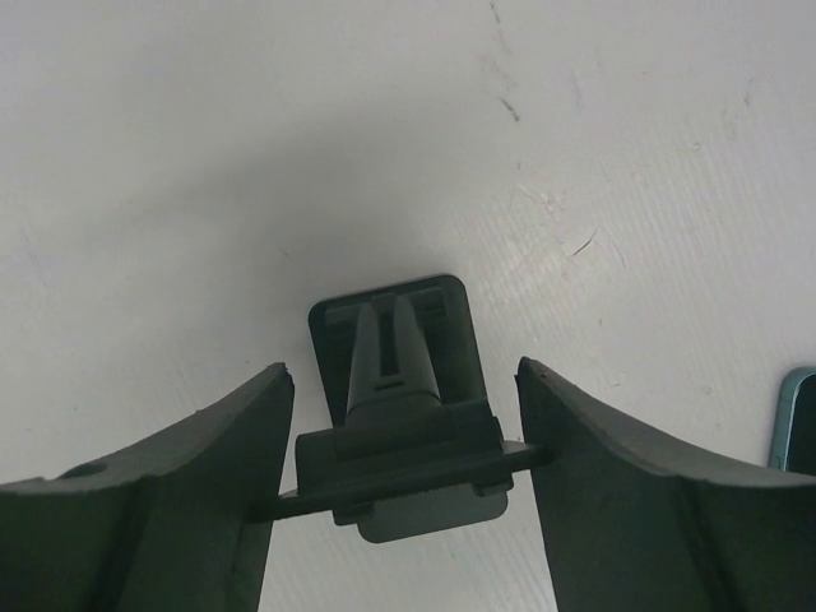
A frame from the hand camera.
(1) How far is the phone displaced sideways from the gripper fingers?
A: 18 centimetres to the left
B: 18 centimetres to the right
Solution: B
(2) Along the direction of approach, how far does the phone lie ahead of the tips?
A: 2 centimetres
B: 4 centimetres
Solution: A
